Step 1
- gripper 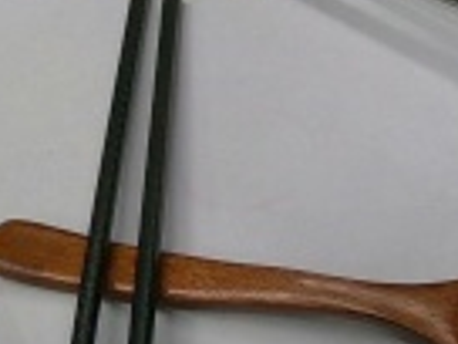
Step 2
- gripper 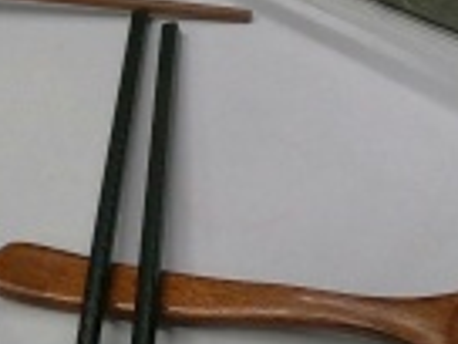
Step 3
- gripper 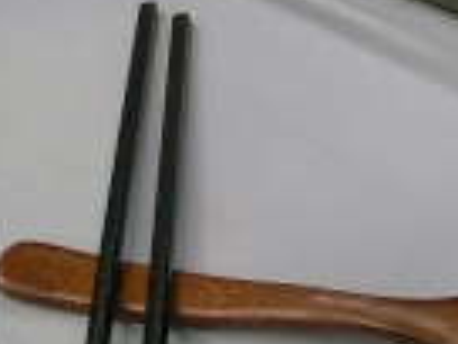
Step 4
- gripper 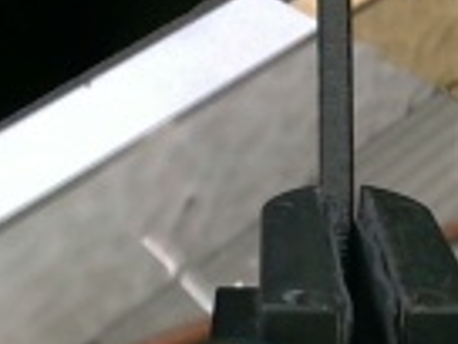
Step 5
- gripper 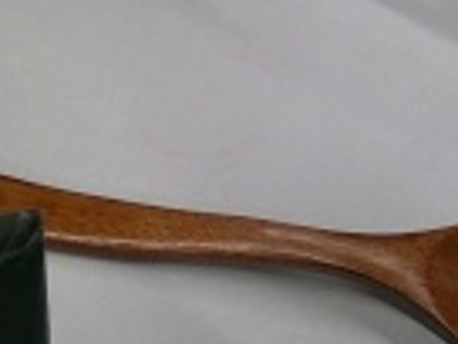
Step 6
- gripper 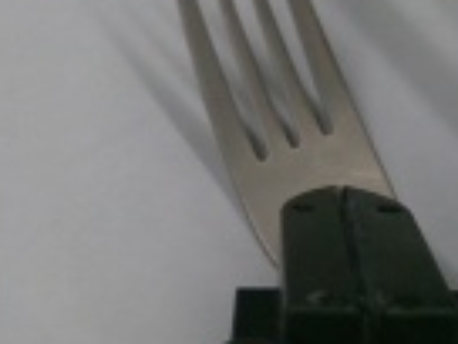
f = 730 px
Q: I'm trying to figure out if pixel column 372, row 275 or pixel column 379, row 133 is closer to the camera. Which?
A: Pixel column 372, row 275
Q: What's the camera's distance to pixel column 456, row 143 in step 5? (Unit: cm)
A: 17.4 cm
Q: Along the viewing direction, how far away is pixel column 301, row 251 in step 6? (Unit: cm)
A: 8.4 cm
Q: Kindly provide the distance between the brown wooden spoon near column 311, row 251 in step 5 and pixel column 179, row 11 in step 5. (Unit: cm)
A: 10.4 cm
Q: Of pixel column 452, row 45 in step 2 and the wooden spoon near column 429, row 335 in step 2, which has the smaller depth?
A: The wooden spoon near column 429, row 335 in step 2
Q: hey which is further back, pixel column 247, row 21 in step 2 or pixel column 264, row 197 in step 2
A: Pixel column 247, row 21 in step 2
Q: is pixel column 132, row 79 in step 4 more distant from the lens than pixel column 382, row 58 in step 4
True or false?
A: True
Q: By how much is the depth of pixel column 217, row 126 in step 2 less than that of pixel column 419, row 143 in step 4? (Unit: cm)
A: 10.7 cm
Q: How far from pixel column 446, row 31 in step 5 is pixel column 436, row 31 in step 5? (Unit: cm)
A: 0.3 cm
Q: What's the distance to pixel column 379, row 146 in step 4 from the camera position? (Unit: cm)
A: 34.2 cm
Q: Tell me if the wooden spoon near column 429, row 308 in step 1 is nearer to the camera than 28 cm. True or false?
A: True
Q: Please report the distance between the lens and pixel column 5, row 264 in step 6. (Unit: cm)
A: 11.5 cm
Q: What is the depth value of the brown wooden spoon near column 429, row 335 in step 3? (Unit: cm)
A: 14.9 cm
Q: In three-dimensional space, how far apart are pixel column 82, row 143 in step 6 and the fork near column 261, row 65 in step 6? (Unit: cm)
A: 3.4 cm
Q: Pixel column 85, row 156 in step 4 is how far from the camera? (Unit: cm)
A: 37.4 cm
